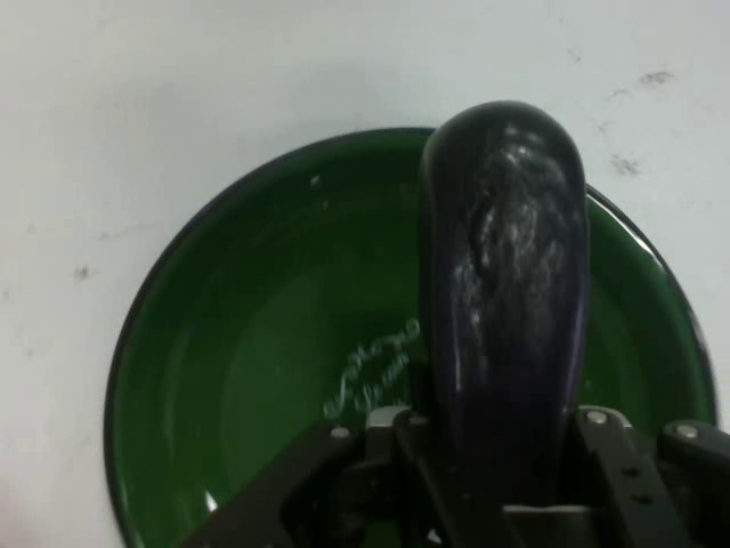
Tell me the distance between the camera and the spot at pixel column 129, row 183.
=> 0.315 meters
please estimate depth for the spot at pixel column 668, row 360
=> 0.262 meters
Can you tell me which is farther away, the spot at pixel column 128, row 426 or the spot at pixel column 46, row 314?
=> the spot at pixel column 46, row 314
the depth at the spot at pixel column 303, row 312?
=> 0.287 meters
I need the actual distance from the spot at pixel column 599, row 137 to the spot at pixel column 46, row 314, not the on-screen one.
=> 0.253 meters
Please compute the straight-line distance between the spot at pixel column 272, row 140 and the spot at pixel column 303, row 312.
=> 0.082 meters
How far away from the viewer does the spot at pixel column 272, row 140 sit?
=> 0.313 meters
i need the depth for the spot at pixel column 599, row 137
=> 0.297 meters
